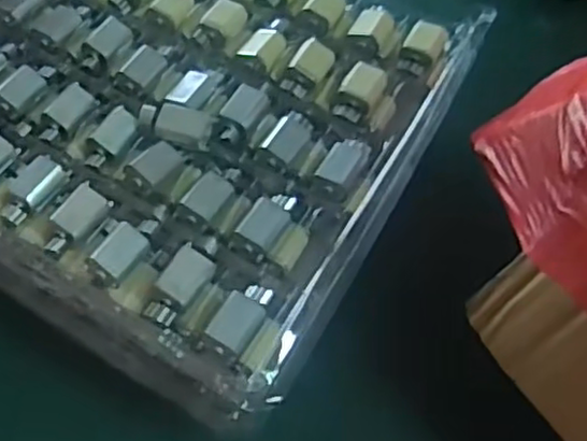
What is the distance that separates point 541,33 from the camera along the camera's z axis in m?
0.558

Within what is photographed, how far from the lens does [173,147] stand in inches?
14.06

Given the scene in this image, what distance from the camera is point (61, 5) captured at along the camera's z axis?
402 mm

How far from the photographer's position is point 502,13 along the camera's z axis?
1.861ft

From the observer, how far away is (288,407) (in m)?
0.452

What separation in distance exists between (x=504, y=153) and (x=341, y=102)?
8.7 cm

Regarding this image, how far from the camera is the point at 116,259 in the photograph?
1.055 ft

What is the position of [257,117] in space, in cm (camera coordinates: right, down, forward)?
(-2.0, -5.5, 37.8)

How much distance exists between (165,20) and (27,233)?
0.508ft

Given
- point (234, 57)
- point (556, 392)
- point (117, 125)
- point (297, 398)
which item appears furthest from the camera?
point (297, 398)

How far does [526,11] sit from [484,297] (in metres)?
0.313

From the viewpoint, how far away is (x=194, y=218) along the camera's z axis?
34.1 cm

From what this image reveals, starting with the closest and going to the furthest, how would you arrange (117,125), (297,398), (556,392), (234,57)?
(556,392) → (117,125) → (234,57) → (297,398)

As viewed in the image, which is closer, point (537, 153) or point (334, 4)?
point (537, 153)

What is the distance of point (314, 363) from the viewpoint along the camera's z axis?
1.479 feet

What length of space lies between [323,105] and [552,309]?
155 mm

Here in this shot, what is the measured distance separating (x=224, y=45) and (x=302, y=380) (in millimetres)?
210

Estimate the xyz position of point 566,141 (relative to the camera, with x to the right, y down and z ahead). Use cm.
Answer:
(11.2, -3.4, 31.7)

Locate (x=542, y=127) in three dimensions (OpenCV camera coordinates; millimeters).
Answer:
(110, -43, 339)

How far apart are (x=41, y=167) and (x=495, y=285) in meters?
0.220

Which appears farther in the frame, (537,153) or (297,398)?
(297,398)

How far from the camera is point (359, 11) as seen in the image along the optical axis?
0.432m

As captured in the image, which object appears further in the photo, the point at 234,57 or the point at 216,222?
the point at 234,57
